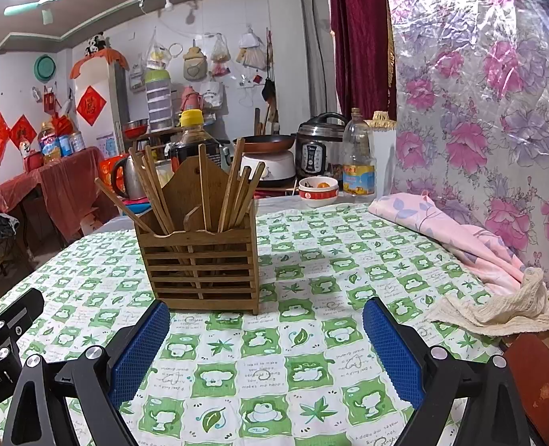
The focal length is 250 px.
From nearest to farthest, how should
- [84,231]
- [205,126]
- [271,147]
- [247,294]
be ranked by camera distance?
[247,294] < [271,147] < [84,231] < [205,126]

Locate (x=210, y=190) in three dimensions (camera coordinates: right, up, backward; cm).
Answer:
(-8.2, 4.3, -30.9)

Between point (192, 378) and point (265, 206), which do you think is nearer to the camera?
point (192, 378)

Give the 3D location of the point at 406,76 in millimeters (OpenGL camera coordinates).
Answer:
(345, 384, -488)

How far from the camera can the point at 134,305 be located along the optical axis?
31.1 cm

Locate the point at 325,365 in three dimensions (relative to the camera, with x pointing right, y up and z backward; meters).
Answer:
(0.052, -0.141, -0.211)

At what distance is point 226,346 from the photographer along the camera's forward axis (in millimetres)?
245

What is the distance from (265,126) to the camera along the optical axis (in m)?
2.299

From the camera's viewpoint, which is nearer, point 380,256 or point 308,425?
point 308,425

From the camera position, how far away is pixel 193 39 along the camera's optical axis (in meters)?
1.884

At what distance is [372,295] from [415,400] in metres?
0.278

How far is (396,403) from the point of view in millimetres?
154

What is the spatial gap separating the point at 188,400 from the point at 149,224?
0.695ft

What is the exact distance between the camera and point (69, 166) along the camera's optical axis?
1372 millimetres

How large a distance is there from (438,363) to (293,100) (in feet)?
7.650

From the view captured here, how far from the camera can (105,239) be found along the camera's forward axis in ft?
1.916

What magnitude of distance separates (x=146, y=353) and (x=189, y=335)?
0.699ft

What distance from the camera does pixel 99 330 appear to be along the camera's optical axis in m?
0.252

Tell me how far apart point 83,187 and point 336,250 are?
6.739ft

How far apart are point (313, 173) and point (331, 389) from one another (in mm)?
822

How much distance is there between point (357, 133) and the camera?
69.8 centimetres

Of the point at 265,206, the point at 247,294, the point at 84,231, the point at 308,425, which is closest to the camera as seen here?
the point at 308,425

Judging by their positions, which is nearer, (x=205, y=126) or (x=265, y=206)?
(x=265, y=206)
